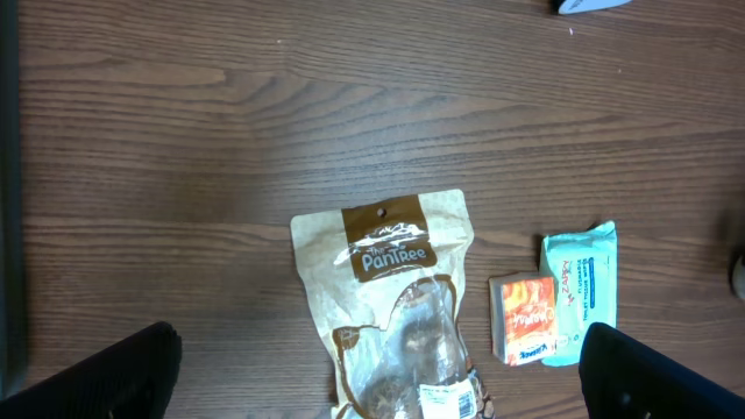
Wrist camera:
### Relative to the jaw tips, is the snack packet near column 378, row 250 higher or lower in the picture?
Higher

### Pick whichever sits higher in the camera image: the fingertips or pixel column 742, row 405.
The fingertips

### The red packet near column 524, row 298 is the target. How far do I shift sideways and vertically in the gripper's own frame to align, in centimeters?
Right: 13 cm / down: 14 cm

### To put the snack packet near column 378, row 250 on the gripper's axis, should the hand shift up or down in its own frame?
Down

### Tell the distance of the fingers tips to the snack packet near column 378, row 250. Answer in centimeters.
21 cm

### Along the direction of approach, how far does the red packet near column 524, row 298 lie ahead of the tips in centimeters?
19 cm

